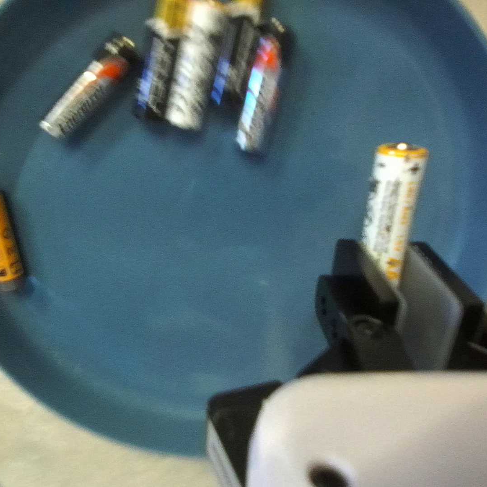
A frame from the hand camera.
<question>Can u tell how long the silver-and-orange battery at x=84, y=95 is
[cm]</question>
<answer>Around 5.0 cm long.</answer>
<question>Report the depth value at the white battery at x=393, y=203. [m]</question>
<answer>I'd say 0.135 m.</answer>
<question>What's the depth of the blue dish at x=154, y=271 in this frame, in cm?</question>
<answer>I'd estimate 23.8 cm.</answer>
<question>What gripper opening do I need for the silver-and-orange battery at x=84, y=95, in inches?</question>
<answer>The silver-and-orange battery at x=84, y=95: about 0.6 in.</answer>
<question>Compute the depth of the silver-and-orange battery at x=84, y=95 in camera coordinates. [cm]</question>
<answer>Maybe 19.4 cm.</answer>
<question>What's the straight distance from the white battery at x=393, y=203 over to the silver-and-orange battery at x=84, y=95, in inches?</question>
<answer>Straight line: 4.9 in.</answer>
